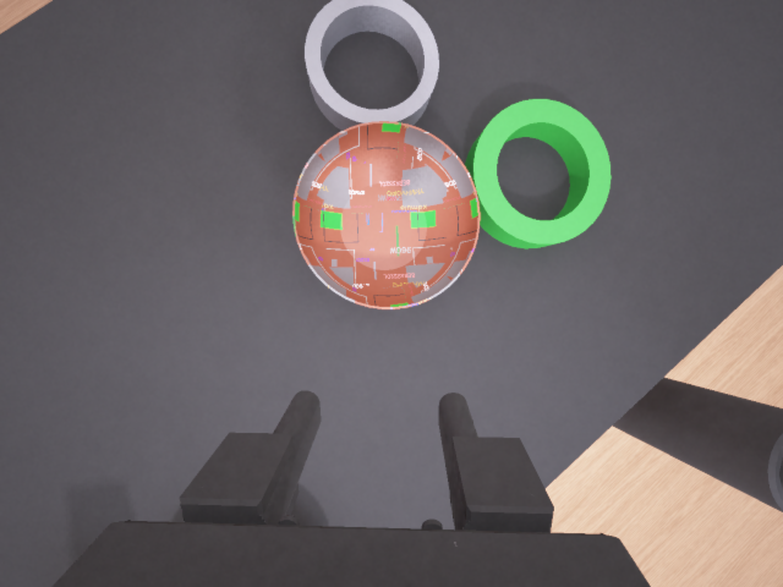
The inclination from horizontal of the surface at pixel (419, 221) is 0 degrees.
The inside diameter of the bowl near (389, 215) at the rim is 12 centimetres.
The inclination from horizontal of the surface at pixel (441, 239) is 40 degrees.
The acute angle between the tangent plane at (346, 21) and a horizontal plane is 90 degrees.
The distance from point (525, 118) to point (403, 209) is 12 centimetres.
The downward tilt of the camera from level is 84 degrees.
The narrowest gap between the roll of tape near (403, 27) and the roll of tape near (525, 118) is 5 centimetres.
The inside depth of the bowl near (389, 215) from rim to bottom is 4 centimetres.
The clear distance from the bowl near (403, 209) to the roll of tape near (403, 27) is 1 centimetre.
